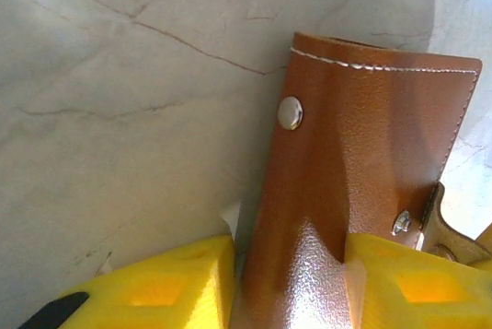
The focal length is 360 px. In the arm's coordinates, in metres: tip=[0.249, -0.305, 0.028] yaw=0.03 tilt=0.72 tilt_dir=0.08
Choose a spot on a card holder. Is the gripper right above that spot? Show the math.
Card holder: pixel (364, 134)
Going straight down, the gripper lands at: (288, 253)
Offset right in the picture ≈ 0.015 m
Offset up in the picture ≈ 0.033 m
Picture right, in the arm's axes = (cos(yaw), sin(yaw)) = (cos(0.03), sin(0.03)) = (1.000, 0.030)
Picture up, in the arm's axes = (-sin(yaw), cos(yaw)) = (-0.030, 1.000)
Move = offset right × picture right + offset up × picture up = 0.015 × (1.000, 0.030) + 0.033 × (-0.030, 1.000) = (0.014, 0.033) m
New position = tip + move = (0.249, -0.305) + (0.014, 0.033) = (0.263, -0.272) m
Length of the move = √(0.014² + 0.033²) = 0.036 m
Lined up (within 0.02 m)? 0.036 ≥ 0.02, so no
